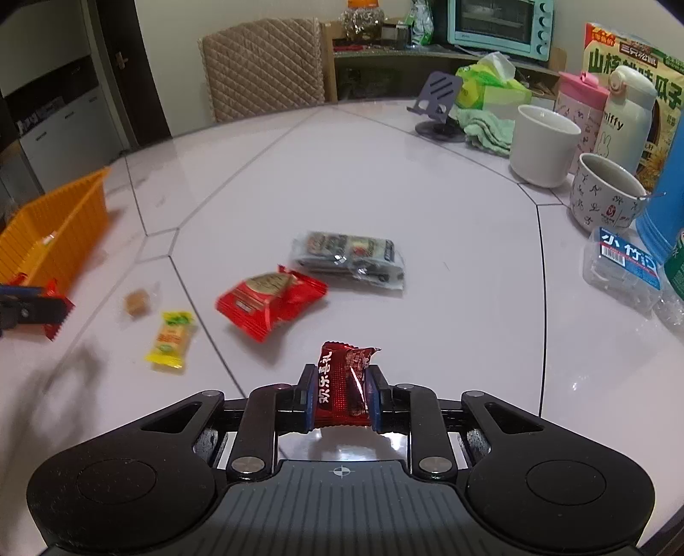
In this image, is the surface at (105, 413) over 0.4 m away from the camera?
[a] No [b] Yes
a
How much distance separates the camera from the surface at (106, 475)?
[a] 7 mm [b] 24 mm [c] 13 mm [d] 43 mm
d
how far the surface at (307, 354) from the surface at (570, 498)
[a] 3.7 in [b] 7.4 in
b
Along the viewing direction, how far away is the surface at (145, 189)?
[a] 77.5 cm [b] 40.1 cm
b
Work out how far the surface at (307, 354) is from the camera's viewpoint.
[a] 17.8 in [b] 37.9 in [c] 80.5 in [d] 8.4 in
d
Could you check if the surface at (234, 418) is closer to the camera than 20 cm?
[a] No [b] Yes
b
